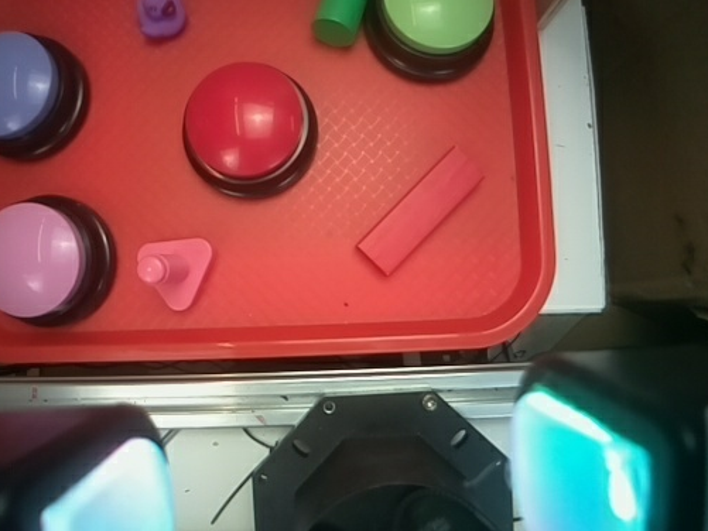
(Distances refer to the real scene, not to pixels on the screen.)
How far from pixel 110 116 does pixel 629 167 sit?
1.176 feet

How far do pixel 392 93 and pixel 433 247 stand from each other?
0.357 feet

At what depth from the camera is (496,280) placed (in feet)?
1.017

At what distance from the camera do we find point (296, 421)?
29.0 centimetres

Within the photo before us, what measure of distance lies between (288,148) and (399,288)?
0.373 ft

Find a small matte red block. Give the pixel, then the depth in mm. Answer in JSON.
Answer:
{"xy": [420, 211], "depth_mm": 307}

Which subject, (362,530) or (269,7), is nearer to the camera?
(362,530)

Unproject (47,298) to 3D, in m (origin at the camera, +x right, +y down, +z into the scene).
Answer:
(-0.185, 0.020, 0.269)

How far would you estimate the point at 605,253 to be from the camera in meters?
0.317

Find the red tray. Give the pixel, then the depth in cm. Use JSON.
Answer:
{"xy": [524, 133], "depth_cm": 31.0}

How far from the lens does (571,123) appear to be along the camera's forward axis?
322mm

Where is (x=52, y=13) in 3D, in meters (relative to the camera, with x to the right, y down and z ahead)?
(-0.216, -0.182, 0.312)

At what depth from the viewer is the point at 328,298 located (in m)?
0.306

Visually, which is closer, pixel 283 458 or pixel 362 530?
pixel 362 530

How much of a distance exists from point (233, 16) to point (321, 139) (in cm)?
10.8

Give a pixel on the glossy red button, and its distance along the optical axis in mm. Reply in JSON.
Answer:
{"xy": [248, 127], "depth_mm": 275}

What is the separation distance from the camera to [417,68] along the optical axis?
1.013 ft

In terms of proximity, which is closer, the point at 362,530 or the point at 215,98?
the point at 362,530

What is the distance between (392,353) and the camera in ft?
0.976

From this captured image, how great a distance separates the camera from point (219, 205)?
0.308 meters
